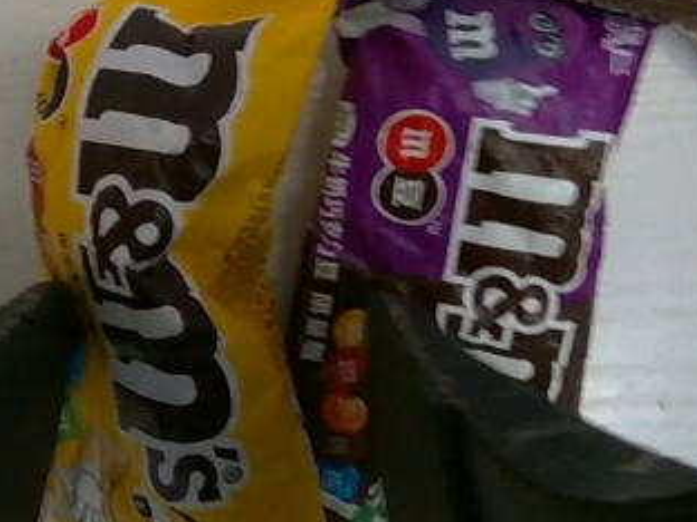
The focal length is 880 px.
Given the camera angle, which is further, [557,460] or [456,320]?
[456,320]

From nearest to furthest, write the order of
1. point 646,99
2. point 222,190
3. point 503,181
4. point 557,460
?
point 557,460
point 222,190
point 503,181
point 646,99

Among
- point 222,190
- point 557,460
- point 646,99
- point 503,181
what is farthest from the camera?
point 646,99

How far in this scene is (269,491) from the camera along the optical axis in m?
0.134

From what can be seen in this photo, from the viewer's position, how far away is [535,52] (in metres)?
0.142

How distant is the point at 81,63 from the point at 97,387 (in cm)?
5.1

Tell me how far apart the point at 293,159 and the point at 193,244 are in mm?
45

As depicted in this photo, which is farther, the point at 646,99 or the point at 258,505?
the point at 646,99

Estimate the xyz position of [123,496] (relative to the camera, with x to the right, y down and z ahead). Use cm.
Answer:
(-3.6, 3.8, 13.9)

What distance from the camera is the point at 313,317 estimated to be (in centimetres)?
15.9

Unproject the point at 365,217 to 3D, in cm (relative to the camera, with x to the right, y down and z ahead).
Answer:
(0.3, -0.8, 15.1)

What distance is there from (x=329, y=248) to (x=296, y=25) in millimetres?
43

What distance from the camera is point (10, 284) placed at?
6.40 inches

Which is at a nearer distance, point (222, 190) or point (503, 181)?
point (222, 190)

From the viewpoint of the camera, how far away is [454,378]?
103 millimetres

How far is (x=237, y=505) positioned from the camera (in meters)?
0.135

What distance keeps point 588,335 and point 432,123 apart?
4.8cm

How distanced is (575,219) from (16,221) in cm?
10.0

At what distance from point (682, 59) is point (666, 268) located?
0.040 m

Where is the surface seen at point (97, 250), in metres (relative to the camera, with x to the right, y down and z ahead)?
(-0.037, -0.001, 0.126)

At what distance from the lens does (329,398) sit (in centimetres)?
16.1

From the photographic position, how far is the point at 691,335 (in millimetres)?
179

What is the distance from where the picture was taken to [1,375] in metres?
0.109
